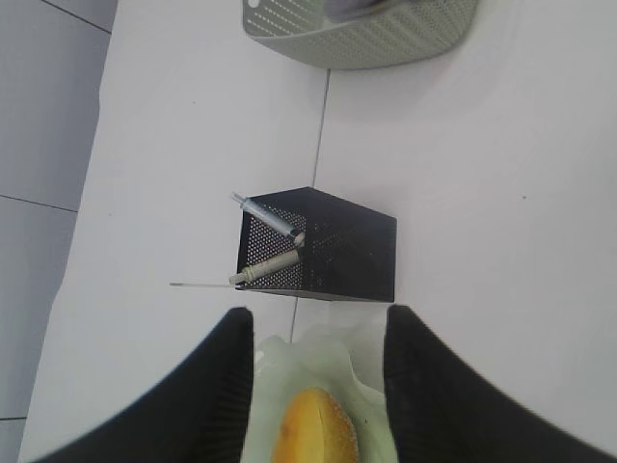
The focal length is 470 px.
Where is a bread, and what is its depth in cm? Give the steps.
Pixel: (313, 435)
Endpoints: (281, 425), (351, 425)
Span in the image = 351 - 281 = 70 px
True span: about 5.2 cm
Depth = focal length * true span / span in the image = 470 * 5.2 / 70 = 34.9 cm
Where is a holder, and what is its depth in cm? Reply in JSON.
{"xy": [333, 255], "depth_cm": 33.1}
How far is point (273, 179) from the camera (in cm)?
51.2
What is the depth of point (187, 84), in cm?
67.8
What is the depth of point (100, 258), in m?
0.753
